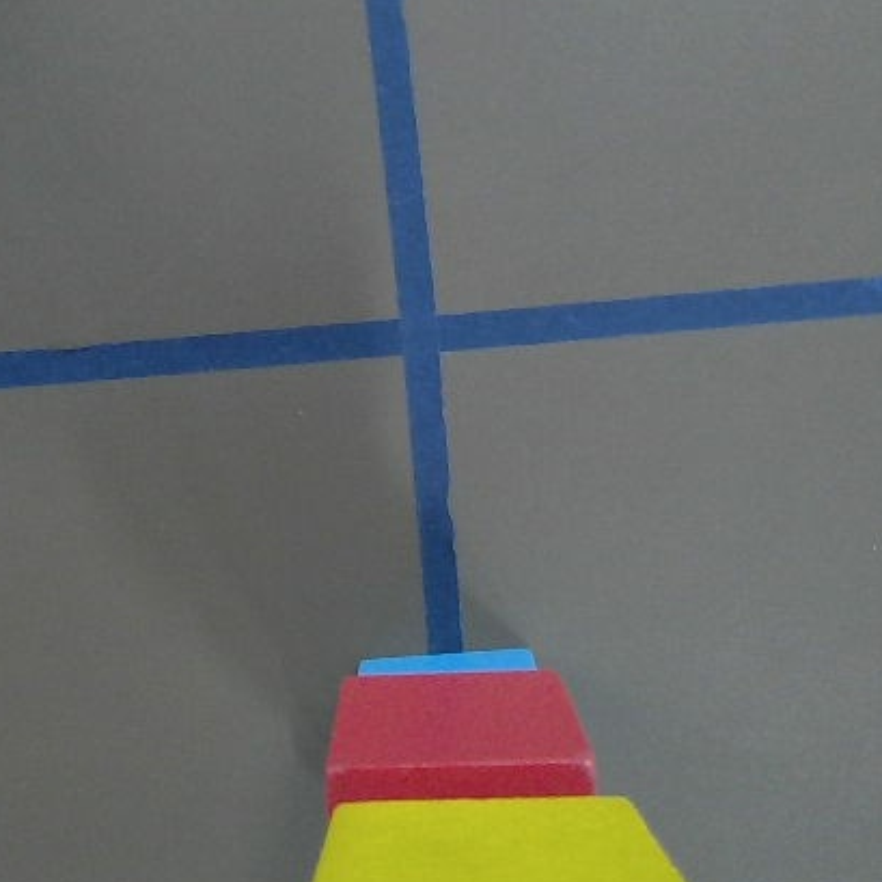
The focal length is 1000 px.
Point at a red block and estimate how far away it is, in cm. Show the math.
Location: (458, 736)
Edges: (331, 744), (583, 728)
Span in pixels = √((583 - 331)² + (744 - 728)²) = 253 px
Actual span ≈ 4.9 cm
Depth = focal length × actual span / span in pixels = 1000 × 4.9 / 253 = 19.4 cm
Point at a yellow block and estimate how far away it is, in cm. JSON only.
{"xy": [499, 872], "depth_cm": 14.6}
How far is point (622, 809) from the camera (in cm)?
16.4
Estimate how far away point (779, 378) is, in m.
0.273
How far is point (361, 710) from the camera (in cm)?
20.8
